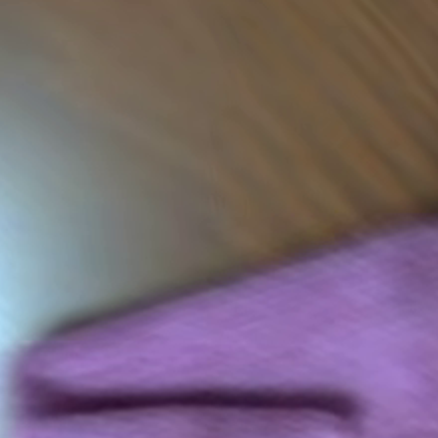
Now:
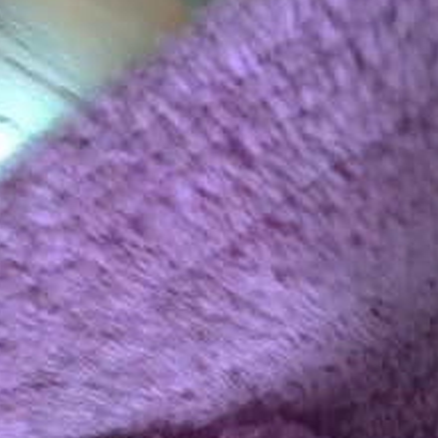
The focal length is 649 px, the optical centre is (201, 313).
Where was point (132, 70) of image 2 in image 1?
[263, 262]
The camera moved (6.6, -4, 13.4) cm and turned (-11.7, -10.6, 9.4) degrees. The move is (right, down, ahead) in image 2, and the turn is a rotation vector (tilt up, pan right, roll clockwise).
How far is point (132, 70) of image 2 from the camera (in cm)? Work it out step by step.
Match in image 1: (263, 262)
Lens distortion: small
With the camera's turn undone = (263, 262) rotated by (11.7, 10.6, -9.4) degrees = (371, 100)
Disparity in x = 371 - 132 = 239 px
Pixels from centre = 371 - 201 = 170 px
Depth = (focal length * move right - pixels from centre * move ahead) / disparity = (649 * 6.6 - 170 * 13.4) / 239 = (4283.4 - 2278) / 239 = 2005.4 / 239 = 8.4 cm
